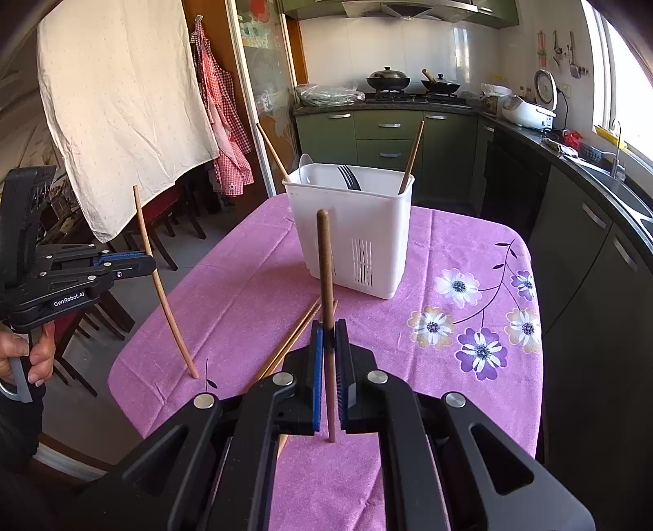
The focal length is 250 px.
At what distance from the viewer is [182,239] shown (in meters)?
1.969

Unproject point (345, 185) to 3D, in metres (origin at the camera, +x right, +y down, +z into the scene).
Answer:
(0.026, -0.103, 0.297)

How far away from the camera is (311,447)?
0.679 ft

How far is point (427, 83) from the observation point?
4.398 ft

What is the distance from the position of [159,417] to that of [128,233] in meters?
1.869

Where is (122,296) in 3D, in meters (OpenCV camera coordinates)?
(-1.639, 0.218, 1.549)

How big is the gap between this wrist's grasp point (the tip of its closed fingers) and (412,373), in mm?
175

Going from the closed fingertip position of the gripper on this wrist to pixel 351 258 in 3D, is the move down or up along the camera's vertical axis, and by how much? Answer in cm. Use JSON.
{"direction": "up", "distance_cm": 5.0}

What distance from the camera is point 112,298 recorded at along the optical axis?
3.704 feet

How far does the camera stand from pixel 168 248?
1.906m

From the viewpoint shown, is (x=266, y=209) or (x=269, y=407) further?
(x=266, y=209)

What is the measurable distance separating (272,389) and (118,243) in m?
3.081

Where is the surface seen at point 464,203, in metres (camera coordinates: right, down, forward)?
(1.099, -0.516, 1.707)

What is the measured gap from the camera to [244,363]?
29.0cm

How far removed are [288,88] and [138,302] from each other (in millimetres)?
1889

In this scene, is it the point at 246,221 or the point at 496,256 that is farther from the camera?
the point at 246,221

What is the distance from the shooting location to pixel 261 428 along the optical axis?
5.9cm

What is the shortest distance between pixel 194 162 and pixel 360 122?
1089mm

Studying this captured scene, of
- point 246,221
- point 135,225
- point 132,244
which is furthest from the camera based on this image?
point 132,244

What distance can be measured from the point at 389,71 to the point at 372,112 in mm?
393

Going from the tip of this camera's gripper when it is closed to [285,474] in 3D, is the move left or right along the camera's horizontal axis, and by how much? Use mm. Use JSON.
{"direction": "left", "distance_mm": 39}

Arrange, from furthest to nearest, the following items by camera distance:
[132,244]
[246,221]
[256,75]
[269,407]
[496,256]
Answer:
[132,244]
[256,75]
[246,221]
[496,256]
[269,407]

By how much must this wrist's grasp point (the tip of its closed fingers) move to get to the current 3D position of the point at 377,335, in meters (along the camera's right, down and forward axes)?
(0.065, 0.044, 0.167)

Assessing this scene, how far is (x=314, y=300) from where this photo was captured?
0.351m

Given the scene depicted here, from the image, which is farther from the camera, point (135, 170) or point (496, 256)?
point (135, 170)

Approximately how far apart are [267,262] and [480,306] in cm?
34.7

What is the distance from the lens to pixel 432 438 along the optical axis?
6.2cm
